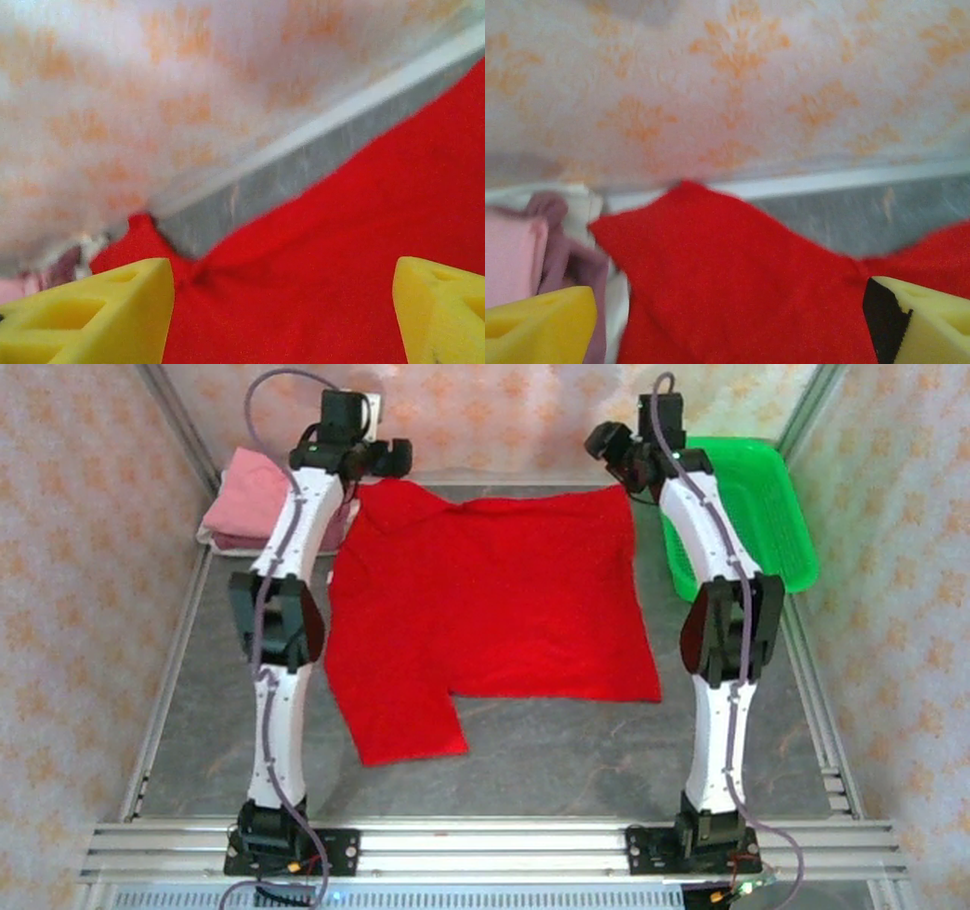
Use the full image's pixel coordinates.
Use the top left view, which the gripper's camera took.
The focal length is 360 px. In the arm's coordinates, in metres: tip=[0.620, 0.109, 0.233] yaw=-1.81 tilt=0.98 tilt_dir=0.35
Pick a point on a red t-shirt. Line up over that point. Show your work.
Red t-shirt: pixel (399, 198)
Where the gripper would land: (476, 261)
Gap right in the picture ≈ -0.048 m
Gap up in the picture ≈ 0.047 m
Picture right, in the arm's axes = (cos(yaw), sin(yaw)) = (cos(-1.81), sin(-1.81)) = (-0.237, -0.972)
Picture up, in the arm's axes = (-sin(yaw), cos(yaw)) = (0.972, -0.237)
Move = gap right × picture right + gap up × picture up = -0.048 × (-0.237, -0.972) + 0.047 × (0.972, -0.237) = (0.057, 0.036) m
New position = tip + move = (0.620, 0.109) + (0.057, 0.036) = (0.677, 0.145) m
Length of the move = √(0.057² + 0.036²) = 0.067 m
Lined up already (within 0.02 m)? 0.067 ≥ 0.02, so no
